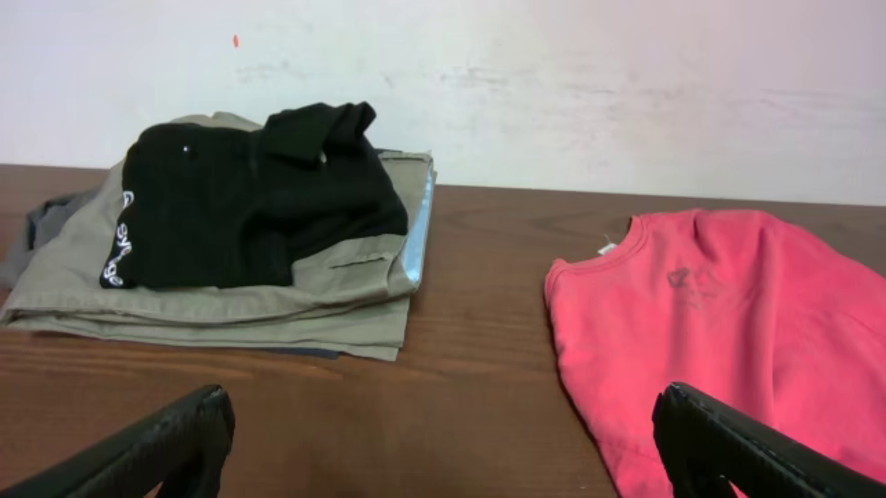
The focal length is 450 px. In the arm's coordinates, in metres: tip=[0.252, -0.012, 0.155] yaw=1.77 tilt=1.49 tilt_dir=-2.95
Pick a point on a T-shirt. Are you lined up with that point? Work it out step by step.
T-shirt: pixel (724, 306)
Spot straight below the gripper: below the image
Gap right in the image ~ 0.271 m
Gap up in the image ~ 0.265 m
Image right, in the arm's axes = (cos(yaw), sin(yaw)) = (cos(1.77), sin(1.77)) = (-0.198, 0.980)
Image up, in the arm's axes = (-sin(yaw), cos(yaw)) = (-0.980, -0.198)
Move = gap right * image right + gap up * image up = 0.271 * (-0.198, 0.980) + 0.265 * (-0.980, -0.198) = (-0.313, 0.213) m
Target = tip + move = (0.252, -0.012) + (-0.313, 0.213) = (-0.061, 0.201) m
Length of the move = sqrt((-0.313)**2 + 0.213**2) = 0.379 m
Lined up (within 0.02 m)? 0.379 >= 0.02, so no
